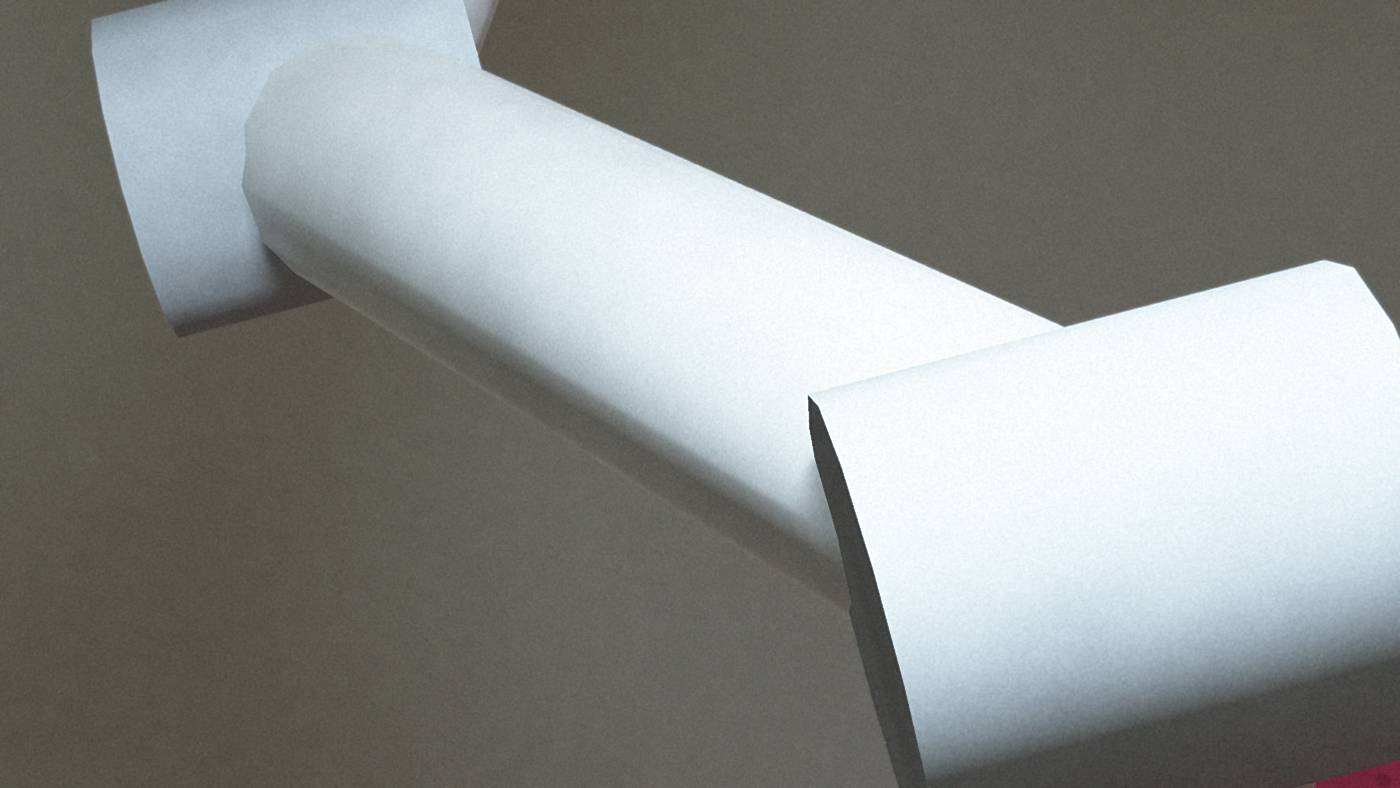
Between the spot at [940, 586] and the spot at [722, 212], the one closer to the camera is the spot at [940, 586].
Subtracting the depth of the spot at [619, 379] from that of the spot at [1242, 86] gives 1.294 metres.
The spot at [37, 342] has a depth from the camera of 1.920 metres.
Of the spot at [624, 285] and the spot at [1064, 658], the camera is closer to the spot at [1064, 658].
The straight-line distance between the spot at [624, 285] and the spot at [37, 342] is 1.334 metres.
